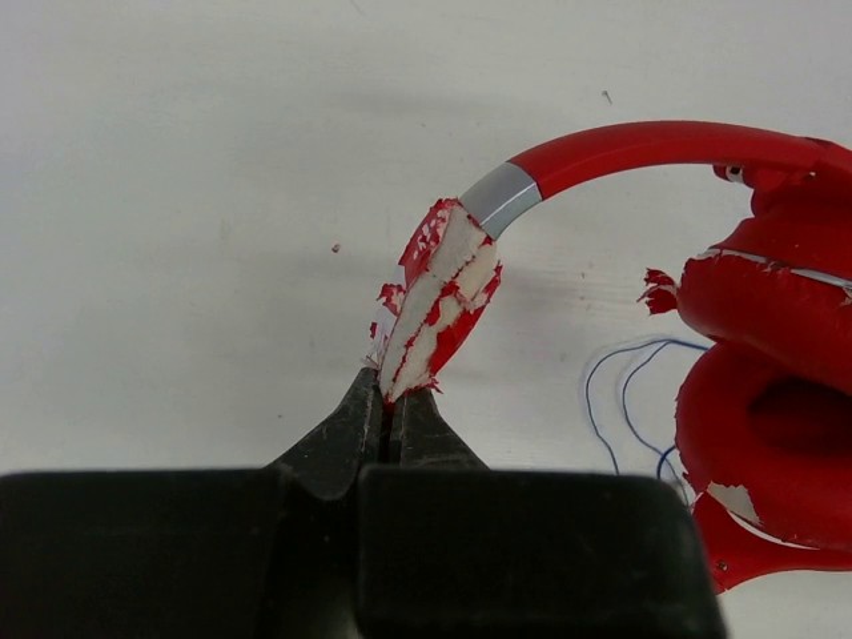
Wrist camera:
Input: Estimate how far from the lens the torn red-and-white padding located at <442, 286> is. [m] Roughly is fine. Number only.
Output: 0.11
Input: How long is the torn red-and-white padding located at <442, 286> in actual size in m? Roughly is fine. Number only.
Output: 0.04
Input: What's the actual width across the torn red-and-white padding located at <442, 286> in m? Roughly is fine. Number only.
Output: 0.02
